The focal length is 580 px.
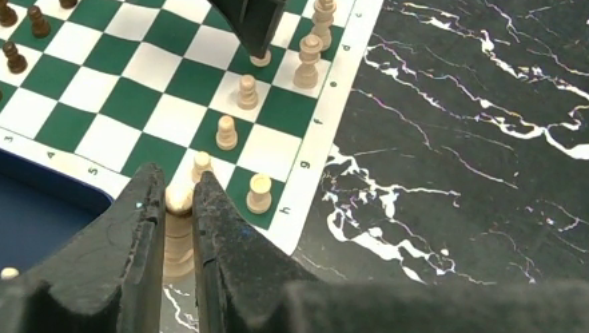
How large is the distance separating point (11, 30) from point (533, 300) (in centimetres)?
49.5

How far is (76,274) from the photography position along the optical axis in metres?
0.077

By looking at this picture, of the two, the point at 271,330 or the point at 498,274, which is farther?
the point at 498,274

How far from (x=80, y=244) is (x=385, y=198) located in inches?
13.01

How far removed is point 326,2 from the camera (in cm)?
41.6

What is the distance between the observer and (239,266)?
3.33 inches

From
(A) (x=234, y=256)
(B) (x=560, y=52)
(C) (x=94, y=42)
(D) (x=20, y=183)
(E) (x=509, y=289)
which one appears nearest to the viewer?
(E) (x=509, y=289)

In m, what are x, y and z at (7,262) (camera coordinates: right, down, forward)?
(-0.187, 0.064, 0.357)

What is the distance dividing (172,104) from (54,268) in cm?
35.7

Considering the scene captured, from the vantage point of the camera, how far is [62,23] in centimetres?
45.4

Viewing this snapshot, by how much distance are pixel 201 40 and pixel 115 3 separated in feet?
0.284

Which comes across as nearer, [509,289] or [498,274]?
[509,289]

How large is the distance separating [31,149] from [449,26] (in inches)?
13.39

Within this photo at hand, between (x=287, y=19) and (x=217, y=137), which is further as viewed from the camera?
(x=287, y=19)

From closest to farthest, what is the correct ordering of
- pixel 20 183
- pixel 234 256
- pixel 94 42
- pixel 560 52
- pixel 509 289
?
1. pixel 509 289
2. pixel 234 256
3. pixel 20 183
4. pixel 94 42
5. pixel 560 52

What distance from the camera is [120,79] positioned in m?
0.432

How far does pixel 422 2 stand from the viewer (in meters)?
0.494

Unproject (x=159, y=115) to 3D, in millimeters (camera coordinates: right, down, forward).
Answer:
(-100, -37, 419)

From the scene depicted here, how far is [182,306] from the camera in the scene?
0.360 metres

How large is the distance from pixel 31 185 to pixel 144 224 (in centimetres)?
31.6

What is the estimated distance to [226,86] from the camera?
0.437 meters

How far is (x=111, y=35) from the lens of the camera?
17.78 inches

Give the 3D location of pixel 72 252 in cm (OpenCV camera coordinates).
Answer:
(-3.4, 1.3, 8.7)
